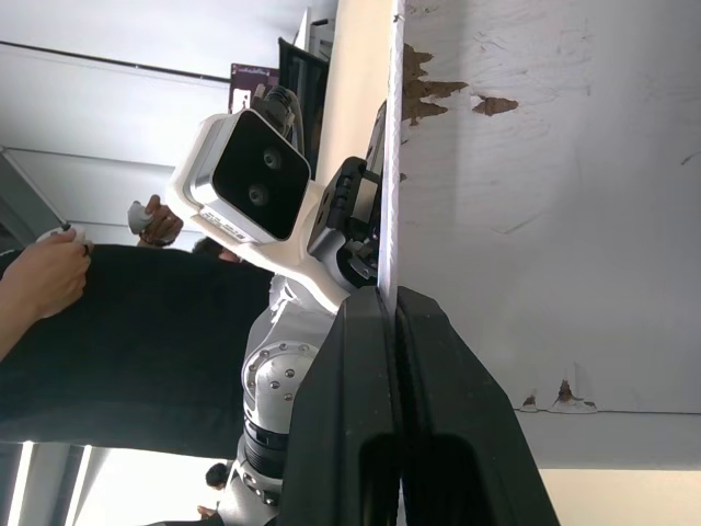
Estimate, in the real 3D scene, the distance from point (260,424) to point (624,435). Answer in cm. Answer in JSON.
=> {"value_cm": 19.7}
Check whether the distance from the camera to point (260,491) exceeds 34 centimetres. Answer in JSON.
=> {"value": false}
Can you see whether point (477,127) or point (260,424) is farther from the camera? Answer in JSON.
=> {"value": "point (260,424)"}
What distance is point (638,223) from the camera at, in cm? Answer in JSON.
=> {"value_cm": 11.2}
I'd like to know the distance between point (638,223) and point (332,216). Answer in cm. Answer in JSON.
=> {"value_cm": 9.9}
